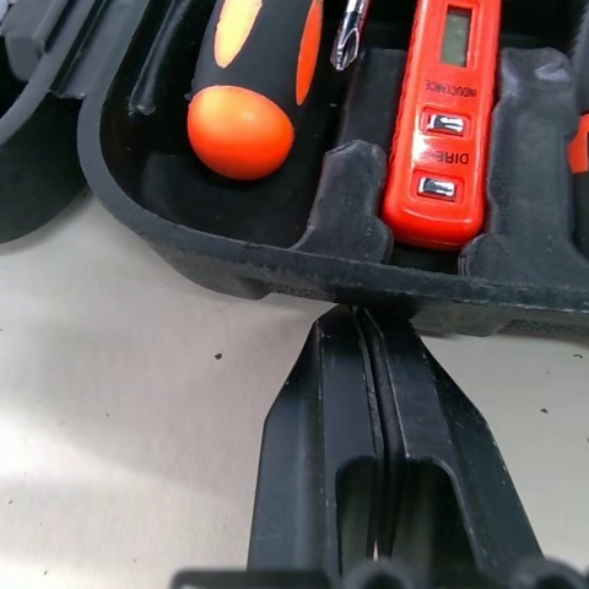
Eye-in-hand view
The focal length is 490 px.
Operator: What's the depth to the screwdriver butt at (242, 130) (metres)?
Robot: 0.093 m
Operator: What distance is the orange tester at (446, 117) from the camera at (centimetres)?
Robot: 9.2 cm
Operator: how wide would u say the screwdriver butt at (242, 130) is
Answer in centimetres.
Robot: 2.1 cm
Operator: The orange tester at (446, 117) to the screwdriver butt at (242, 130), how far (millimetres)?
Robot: 39 mm
